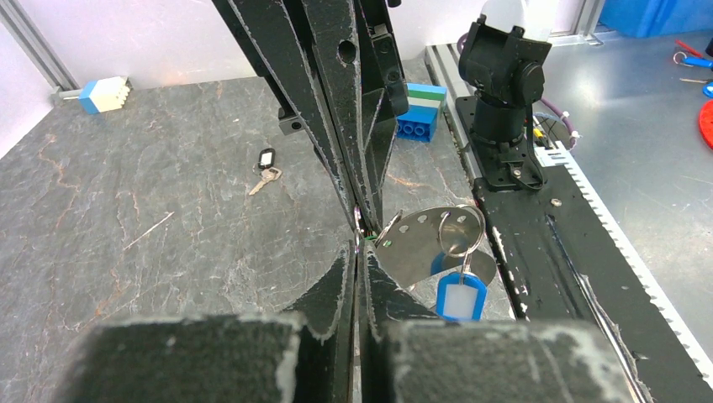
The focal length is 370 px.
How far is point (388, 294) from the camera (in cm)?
9.1
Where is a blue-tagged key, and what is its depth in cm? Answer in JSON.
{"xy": [462, 293], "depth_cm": 17.8}
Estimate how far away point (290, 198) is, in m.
0.45
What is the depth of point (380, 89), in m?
0.19
